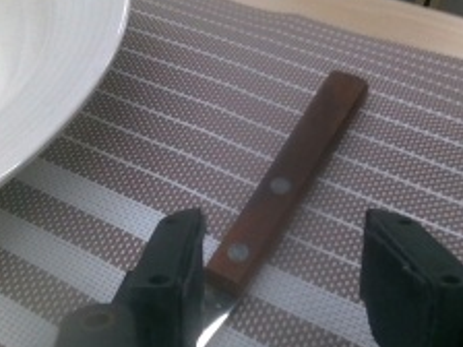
How broad is the handle at [251, 240]? Tell me briefly.
The true width of the handle at [251, 240] is 0.5 inches.

What's the camera depth reading for the handle at [251, 240]? Tell me briefly.
Relative to the camera, the handle at [251, 240] sits at a depth of 5.1 inches.

